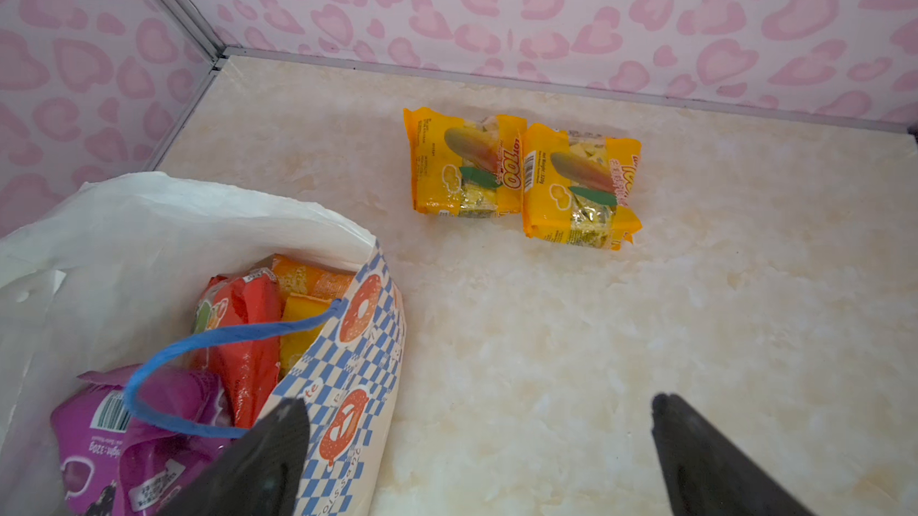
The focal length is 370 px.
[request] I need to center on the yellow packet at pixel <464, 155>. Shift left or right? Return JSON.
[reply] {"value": "left"}
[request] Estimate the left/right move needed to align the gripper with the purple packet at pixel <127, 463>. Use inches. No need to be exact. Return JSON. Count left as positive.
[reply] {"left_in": 8}
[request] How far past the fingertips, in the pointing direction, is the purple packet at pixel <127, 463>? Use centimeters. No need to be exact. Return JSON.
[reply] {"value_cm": 7}
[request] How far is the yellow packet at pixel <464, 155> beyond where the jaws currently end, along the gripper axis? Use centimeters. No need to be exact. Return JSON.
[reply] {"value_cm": 38}
